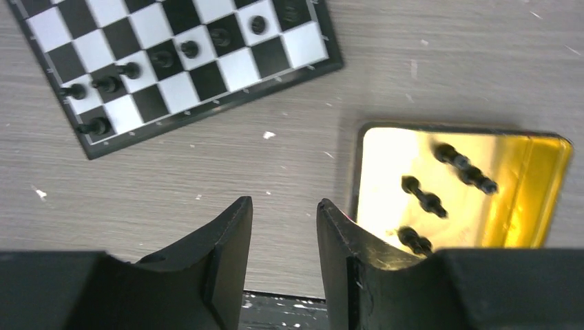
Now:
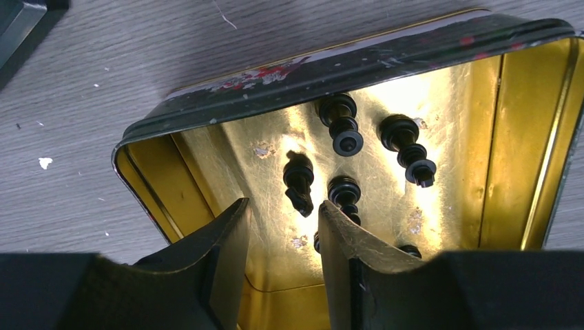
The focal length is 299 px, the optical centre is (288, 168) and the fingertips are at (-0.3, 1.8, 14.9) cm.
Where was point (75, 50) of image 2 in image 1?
[331, 86]
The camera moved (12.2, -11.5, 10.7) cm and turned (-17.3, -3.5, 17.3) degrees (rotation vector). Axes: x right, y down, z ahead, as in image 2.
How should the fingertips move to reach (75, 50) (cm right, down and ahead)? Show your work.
In image 1: (331, 86)
Lens distortion: small
With the camera's turn undone = (331, 86) rotated by (17.3, 3.5, -17.3) degrees = (312, -38)
Shift in x = 312 - 75 = 237 px
Pixels from centre = 312 - 288 = 24 px
Depth = (focal length * move right - pixels from centre * move ahead) / shift = (299 * 12.2 - 24 * 10.7) / 237 = (3647.8 - 256.8) / 237 = 3391 / 237 = 14.3 cm
Right of the camera = (x - centre x) * depth / focal length = (75 - 288) * 14.3 / 299 = -10.2 cm
Down from the camera = (y - centre y) * depth / focal length = (50 - 168) * 14.3 / 299 = -5.6 cm
Offset = (right, down, depth) - fingertips = (-10.2, -5.6, 14.3) - (-0.3, 1.8, 14.9) = (-9.9, -7.4, -0.6) cm
Would the fingertips close on that exact spot? no
